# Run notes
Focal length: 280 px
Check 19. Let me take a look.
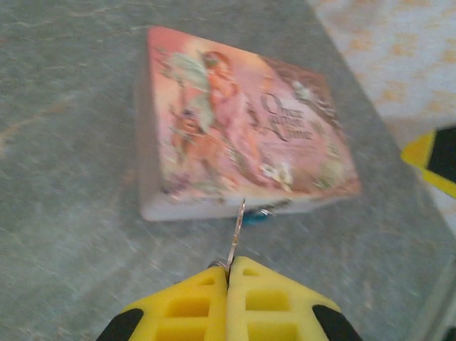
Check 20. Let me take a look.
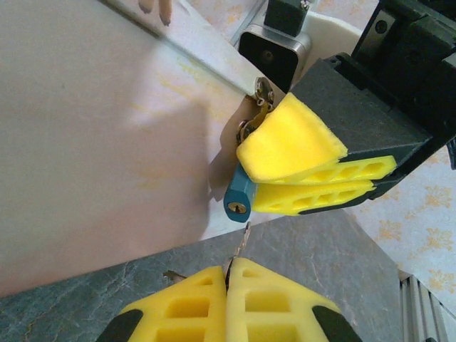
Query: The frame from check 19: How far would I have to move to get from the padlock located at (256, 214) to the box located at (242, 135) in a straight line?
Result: About 8.6cm.
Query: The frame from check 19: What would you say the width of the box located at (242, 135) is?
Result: About 24.8cm.
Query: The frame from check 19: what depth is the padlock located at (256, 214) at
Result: About 29.7cm.
